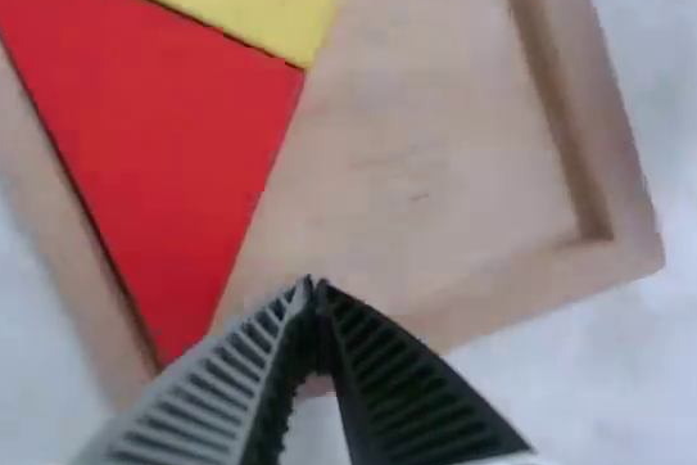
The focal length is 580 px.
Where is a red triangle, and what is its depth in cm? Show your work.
Position in the image: (164, 114)
Edge pixels: (54, 142), (246, 46)
Apparent size = √((246 - 54)² + (142 - 46)²) = 215 px
True size ≈ 4.1 cm
Distance = focal length × true size / apparent size = 580 × 4.1 / 215 = 11.1 cm
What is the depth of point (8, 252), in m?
0.118
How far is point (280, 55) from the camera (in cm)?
11.1
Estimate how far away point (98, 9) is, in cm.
10.7
